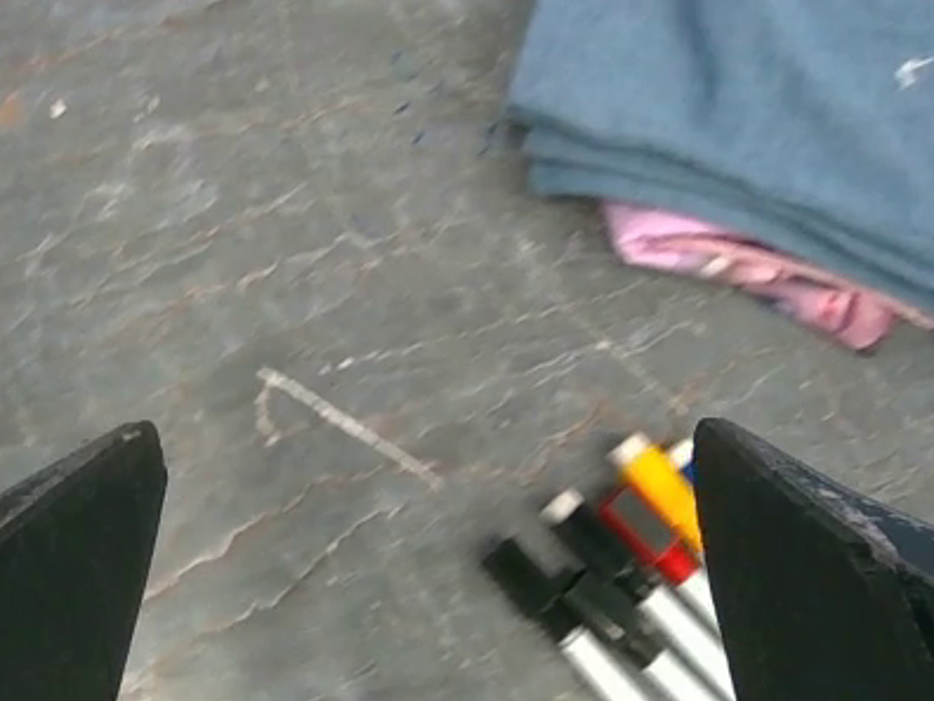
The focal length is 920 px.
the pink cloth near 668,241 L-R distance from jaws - 8 centimetres to the right.
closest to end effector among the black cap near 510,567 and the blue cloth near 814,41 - The black cap.
